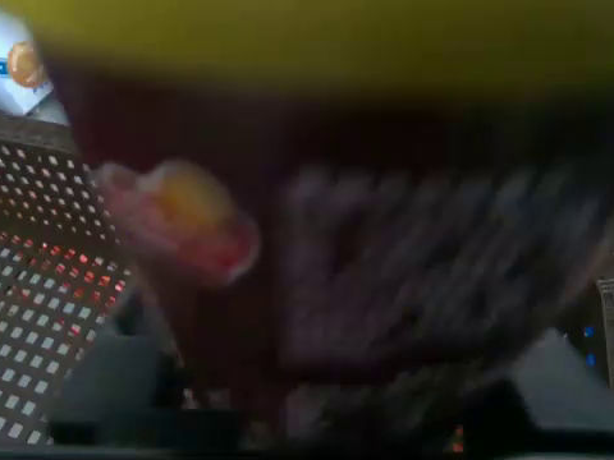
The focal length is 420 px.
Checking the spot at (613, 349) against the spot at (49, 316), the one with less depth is the spot at (613, 349).
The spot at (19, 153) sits 8.6 inches from the camera.
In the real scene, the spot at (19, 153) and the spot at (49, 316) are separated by 3.8 inches, point to point.
